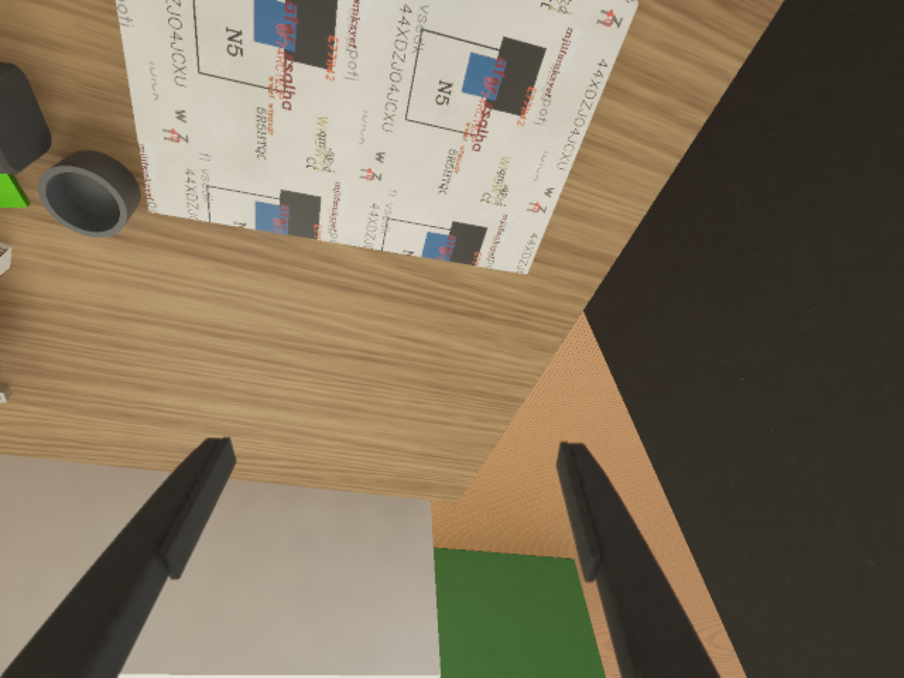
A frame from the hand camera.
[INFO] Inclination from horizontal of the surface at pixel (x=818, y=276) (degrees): 90 deg
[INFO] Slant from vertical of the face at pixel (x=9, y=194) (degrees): 89 deg
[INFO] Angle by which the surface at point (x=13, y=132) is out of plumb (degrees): 0 deg
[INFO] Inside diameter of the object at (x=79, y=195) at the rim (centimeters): 4 centimetres
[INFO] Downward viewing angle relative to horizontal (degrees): 48 deg
